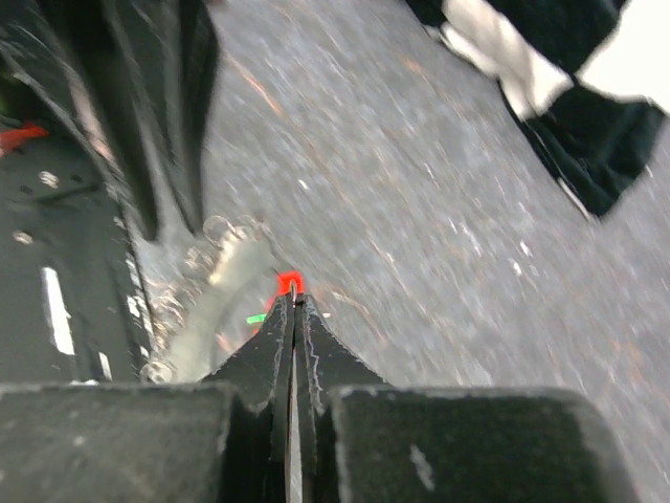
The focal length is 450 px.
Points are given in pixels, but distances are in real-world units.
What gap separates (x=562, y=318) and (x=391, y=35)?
35.0 cm

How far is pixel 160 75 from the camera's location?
0.132m

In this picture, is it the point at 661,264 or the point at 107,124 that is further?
the point at 661,264

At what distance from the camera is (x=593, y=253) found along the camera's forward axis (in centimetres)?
47.7

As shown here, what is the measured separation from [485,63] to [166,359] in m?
0.451

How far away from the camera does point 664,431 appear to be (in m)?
0.427

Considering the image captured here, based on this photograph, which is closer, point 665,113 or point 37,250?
point 37,250

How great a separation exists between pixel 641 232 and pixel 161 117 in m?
0.524

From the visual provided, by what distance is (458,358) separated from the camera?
1.321 feet

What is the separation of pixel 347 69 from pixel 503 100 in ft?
0.591

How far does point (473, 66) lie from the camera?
52.8 cm

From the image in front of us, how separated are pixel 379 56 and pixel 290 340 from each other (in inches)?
18.35

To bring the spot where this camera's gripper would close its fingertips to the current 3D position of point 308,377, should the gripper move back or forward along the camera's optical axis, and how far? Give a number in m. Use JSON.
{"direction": "back", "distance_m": 0.065}

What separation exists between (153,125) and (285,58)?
368 mm

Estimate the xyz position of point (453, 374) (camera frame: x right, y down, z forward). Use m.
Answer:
(0.101, 0.106, 0.397)

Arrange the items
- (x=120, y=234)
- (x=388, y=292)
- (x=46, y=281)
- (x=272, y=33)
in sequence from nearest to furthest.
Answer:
1. (x=46, y=281)
2. (x=120, y=234)
3. (x=388, y=292)
4. (x=272, y=33)

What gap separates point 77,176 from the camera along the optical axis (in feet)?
1.212

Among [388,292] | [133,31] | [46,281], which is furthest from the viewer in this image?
[388,292]

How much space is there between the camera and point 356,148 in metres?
0.453

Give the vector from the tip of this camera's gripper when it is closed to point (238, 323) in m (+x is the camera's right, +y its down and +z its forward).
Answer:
(-0.067, 0.042, 0.218)

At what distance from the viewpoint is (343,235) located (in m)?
0.417

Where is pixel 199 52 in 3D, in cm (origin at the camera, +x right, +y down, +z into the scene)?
(-4.9, -7.2, 16.0)

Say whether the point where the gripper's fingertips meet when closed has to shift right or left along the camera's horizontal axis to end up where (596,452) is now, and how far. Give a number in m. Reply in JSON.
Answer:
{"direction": "right", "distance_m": 0.031}

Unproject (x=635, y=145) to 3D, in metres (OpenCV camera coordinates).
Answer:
(0.308, -0.109, 0.487)

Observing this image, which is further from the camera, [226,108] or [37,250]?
[226,108]

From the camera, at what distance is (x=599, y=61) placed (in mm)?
429

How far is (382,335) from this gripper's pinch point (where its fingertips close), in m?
0.256
